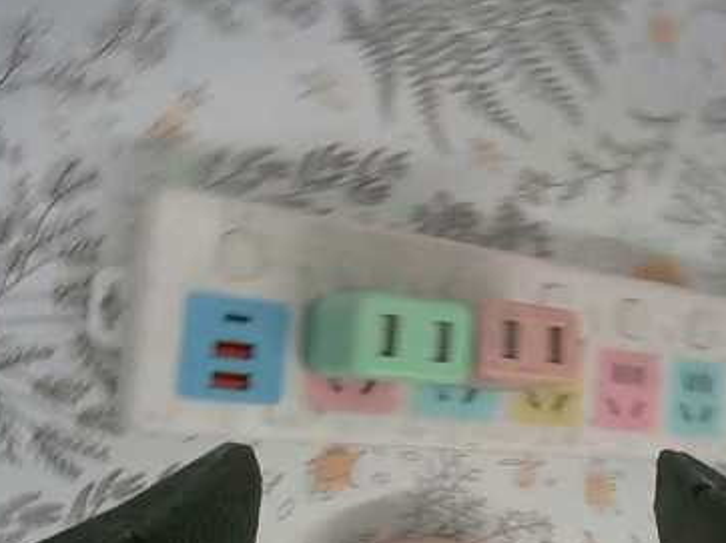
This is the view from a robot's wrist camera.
A vertical partition drawn in the image halfway between the pink cube at <530, 343> and the green cube at <392, 335> splits the picture in two. Which part holds the pink cube at <530, 343>: left or right?
=> right
After a 90-degree clockwise rotation of the image, is the pink cube at <530, 343> positioned below or above the green cube at <392, 335>?
=> below
